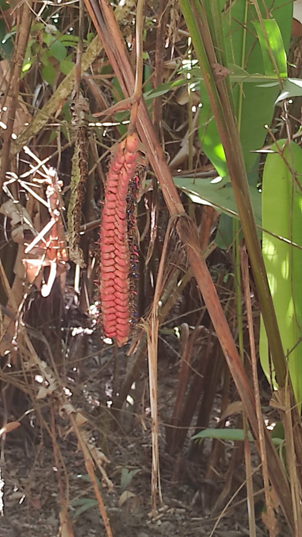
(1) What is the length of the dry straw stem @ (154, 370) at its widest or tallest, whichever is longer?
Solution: 0.4 m.
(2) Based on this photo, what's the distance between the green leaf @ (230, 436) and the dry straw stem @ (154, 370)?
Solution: 0.5 m.
